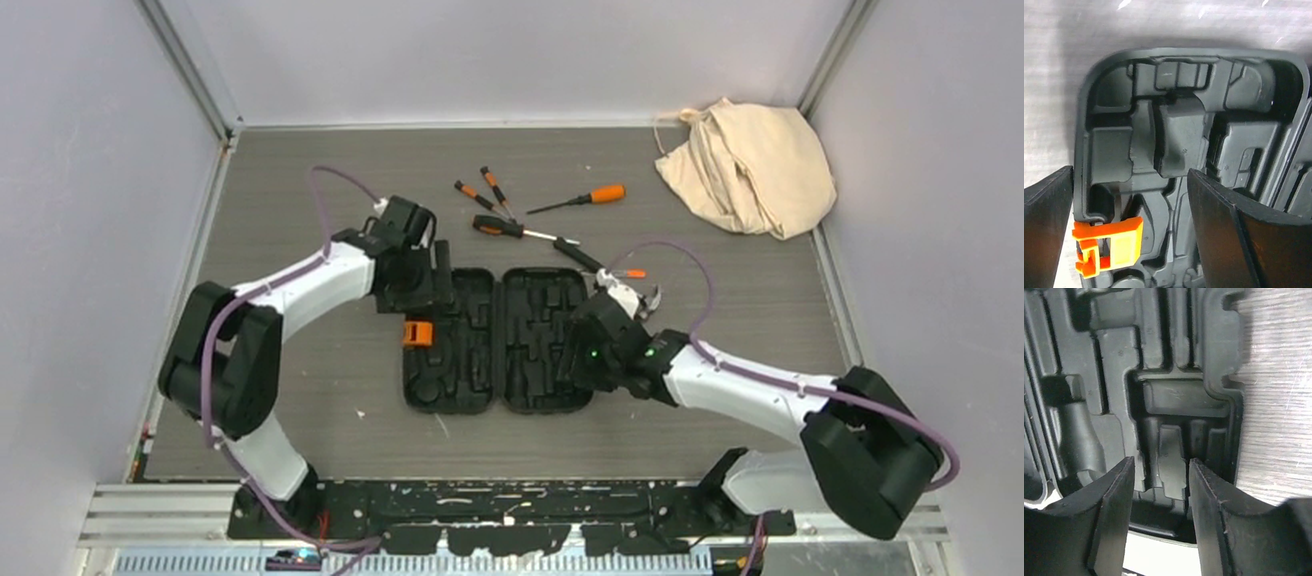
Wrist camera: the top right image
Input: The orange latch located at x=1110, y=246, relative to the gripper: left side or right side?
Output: That's left.
